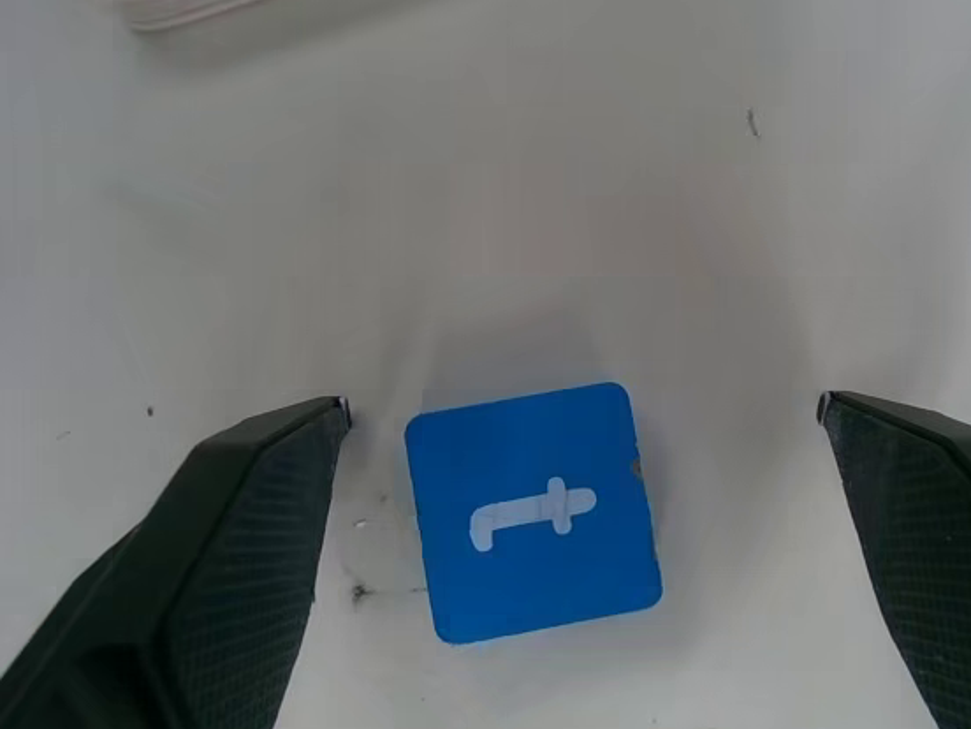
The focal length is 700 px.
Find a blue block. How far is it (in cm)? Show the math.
Position in the image: (530, 488)
Edge pixels: (513, 400), (551, 626)
Apparent size = √((551 - 513)² + (626 - 400)²) = 229 px
Actual size ≈ 3.0 cm
Distance from the camera = focal length × actual size / apparent size = 700 × 3.0 / 229 = 9.2 cm
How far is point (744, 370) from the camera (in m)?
0.11
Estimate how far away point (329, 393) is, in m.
0.11
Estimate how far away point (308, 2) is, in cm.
10.7
